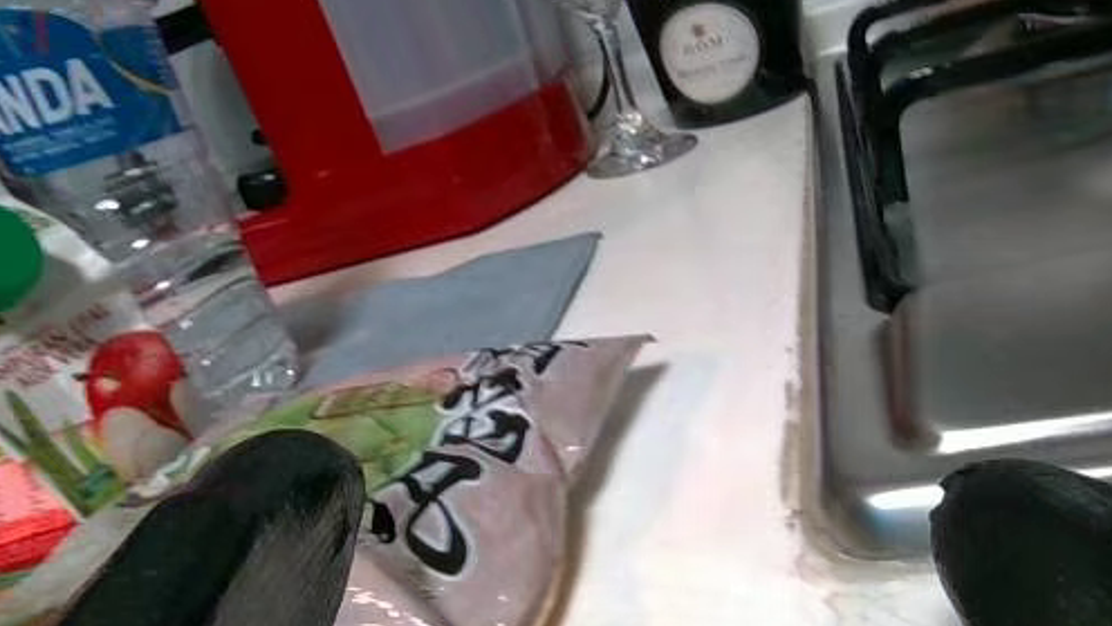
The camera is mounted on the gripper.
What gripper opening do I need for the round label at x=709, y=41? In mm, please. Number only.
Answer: 53
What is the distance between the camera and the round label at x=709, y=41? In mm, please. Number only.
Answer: 475
